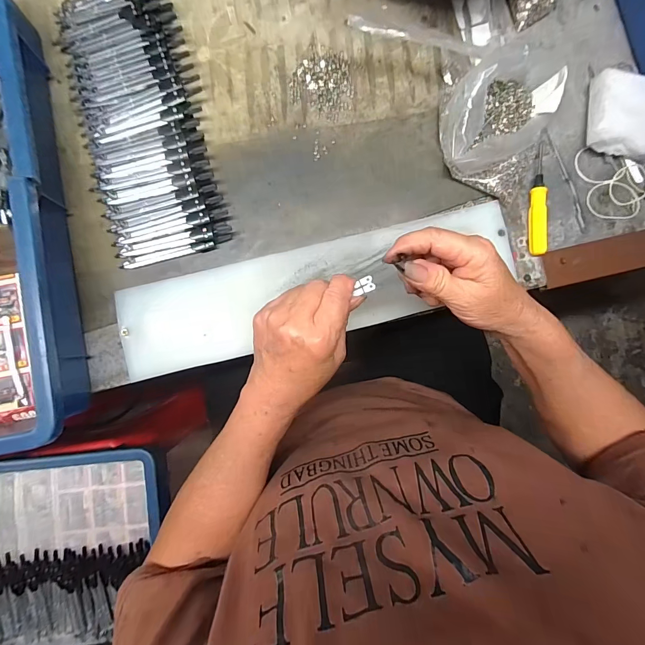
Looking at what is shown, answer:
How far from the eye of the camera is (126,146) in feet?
1.16

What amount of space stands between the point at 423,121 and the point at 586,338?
3.027 feet

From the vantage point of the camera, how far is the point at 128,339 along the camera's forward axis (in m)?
0.35

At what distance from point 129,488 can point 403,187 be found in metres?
0.54

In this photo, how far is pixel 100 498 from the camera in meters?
0.49

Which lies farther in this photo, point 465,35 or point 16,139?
point 465,35

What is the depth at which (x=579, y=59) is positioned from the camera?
1.246 feet

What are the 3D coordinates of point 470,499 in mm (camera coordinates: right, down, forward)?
(96, 116, 228)

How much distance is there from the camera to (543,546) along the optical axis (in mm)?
189

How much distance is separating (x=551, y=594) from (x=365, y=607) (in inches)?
3.55

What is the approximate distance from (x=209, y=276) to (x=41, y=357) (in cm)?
15.3

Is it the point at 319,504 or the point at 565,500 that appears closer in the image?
the point at 565,500

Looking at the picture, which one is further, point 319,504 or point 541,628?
point 319,504

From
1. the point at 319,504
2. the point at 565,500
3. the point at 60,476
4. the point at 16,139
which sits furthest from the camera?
the point at 60,476

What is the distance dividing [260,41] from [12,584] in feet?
2.45

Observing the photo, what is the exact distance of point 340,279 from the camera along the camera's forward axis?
26.6 centimetres

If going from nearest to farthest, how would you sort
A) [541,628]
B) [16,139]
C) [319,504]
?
1. [541,628]
2. [319,504]
3. [16,139]

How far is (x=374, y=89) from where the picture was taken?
0.37 m

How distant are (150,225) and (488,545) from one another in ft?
1.24

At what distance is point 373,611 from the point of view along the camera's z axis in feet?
0.59

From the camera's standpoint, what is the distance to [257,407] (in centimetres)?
27.3

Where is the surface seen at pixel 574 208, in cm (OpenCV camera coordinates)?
(26.7, -12.1, 37.1)

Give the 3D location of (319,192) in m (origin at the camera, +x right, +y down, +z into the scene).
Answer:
(-0.003, -0.138, 0.370)
